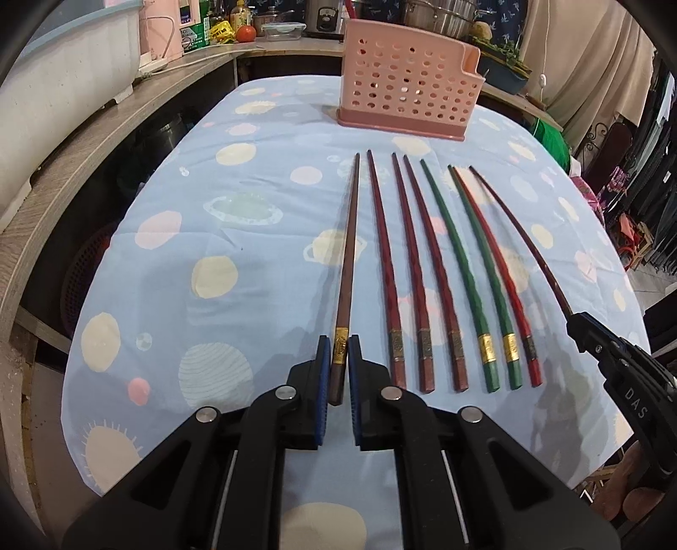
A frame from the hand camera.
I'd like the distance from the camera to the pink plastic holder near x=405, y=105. 10.4 inches
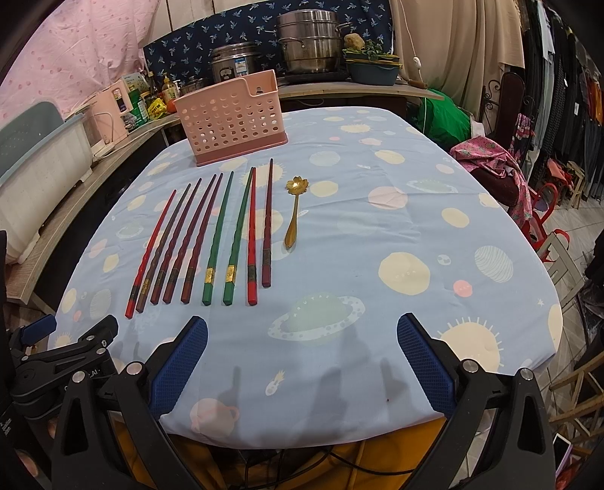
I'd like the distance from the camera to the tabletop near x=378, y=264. 7.9 inches
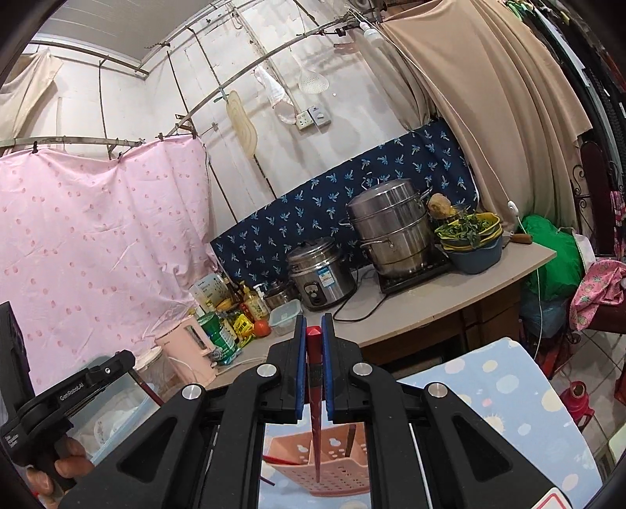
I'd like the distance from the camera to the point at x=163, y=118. 48.1 inches
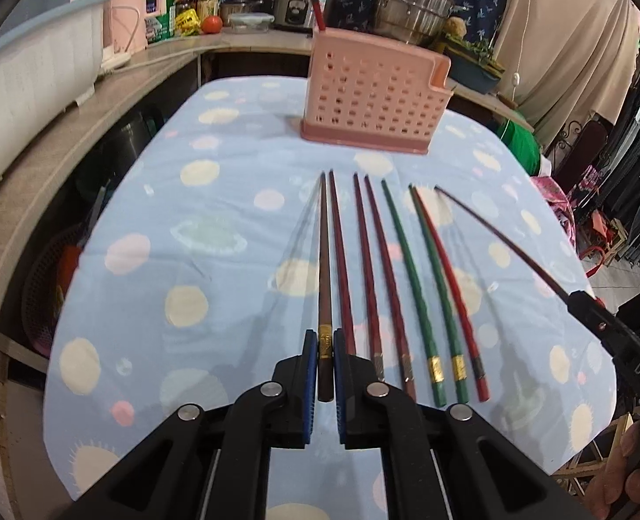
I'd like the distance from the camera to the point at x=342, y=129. 12.3 inches
